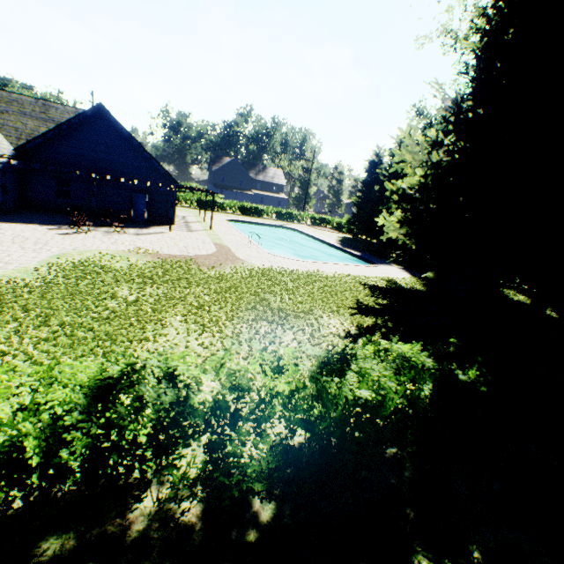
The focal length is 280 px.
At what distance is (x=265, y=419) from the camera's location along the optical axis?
335 centimetres

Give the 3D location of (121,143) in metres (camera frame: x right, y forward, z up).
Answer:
(-11.83, 20.75, 10.21)

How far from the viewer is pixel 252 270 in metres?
14.6

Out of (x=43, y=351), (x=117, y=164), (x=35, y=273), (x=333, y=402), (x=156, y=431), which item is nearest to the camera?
(x=156, y=431)

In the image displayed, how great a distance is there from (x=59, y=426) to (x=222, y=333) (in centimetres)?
529

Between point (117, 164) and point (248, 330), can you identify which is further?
point (117, 164)

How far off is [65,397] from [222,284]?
352 inches

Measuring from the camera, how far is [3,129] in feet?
63.8

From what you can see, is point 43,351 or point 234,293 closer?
point 43,351

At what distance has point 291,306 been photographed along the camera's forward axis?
10867 millimetres

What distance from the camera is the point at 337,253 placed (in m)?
29.0

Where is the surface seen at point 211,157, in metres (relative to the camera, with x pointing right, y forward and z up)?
(-19.01, 76.50, 33.83)

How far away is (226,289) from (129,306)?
3.68 metres

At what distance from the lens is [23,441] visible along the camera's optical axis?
8.14 ft

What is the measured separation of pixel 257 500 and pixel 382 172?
3812 cm

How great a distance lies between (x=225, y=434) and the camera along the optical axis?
308cm

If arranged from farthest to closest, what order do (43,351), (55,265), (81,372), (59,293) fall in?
1. (55,265)
2. (59,293)
3. (43,351)
4. (81,372)

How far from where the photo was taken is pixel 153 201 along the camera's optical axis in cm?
2277

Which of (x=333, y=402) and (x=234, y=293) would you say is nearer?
(x=333, y=402)

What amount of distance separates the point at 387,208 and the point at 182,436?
35.6 m

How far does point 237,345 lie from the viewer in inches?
298

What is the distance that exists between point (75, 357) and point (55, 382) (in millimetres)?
3341

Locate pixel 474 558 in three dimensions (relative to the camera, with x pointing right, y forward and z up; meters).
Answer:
(2.46, 3.60, -3.53)
